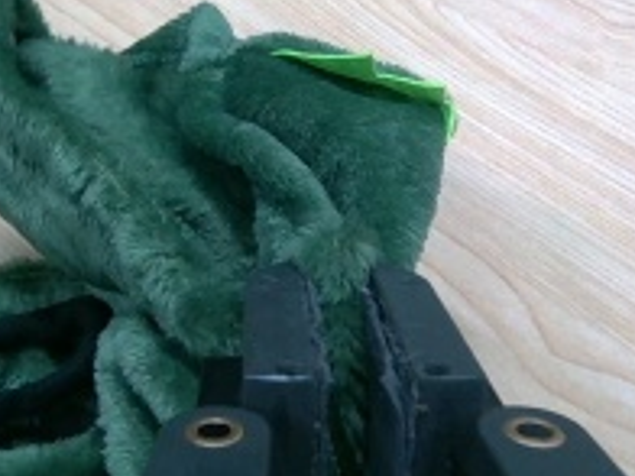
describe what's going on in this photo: a dark two-fingered gripper is reaching in from the bottom, with a fold of fuzzy green fabric between its fingers. the fabric is bunched up and has a bright green trim along one edge. it's all lying on a light surface with a wood-grain pattern.
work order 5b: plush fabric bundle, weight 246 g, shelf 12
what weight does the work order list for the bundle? the work order lists a weight of 246 g.
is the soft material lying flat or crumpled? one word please crumpled
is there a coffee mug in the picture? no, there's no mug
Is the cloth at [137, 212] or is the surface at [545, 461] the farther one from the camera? the cloth at [137, 212]
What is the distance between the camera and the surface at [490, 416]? 0.072 meters
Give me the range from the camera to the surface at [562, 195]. 0.236 meters
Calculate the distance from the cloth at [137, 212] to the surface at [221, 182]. 0.018 meters
